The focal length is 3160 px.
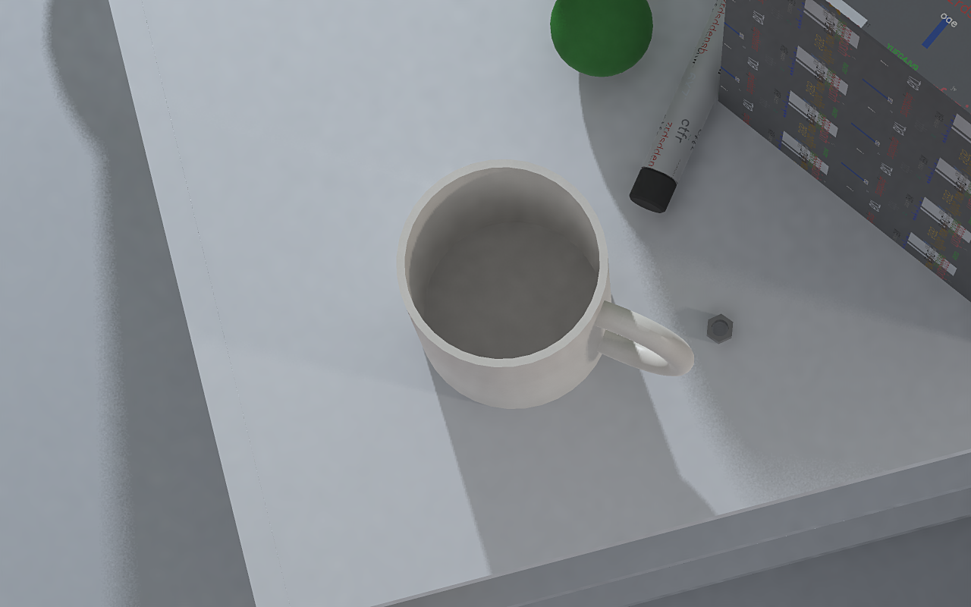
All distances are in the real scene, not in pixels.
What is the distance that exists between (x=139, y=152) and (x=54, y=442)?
147mm

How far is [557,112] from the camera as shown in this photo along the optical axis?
1236 millimetres

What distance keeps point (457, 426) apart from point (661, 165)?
12.7 centimetres

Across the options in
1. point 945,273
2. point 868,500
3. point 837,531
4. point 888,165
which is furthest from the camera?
point 837,531

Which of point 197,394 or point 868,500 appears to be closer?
point 868,500

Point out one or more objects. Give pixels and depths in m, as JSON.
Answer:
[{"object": "mug", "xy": [519, 287], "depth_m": 1.220}, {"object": "nut", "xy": [724, 320], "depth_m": 1.212}]

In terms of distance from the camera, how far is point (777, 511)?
1.34m

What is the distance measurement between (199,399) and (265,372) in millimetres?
296

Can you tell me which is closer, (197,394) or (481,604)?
(481,604)

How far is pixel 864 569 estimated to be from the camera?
4.864ft

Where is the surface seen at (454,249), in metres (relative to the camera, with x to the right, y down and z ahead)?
(-0.012, -0.021, 1.224)

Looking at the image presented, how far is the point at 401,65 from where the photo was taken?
124.3cm

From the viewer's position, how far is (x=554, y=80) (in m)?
1.24

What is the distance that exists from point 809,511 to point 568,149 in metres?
0.21

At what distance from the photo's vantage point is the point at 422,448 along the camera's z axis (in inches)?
47.82

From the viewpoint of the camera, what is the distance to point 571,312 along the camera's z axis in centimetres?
121.7

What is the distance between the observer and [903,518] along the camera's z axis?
1.47 m

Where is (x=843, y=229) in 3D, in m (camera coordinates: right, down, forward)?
(0.139, -0.029, 1.222)
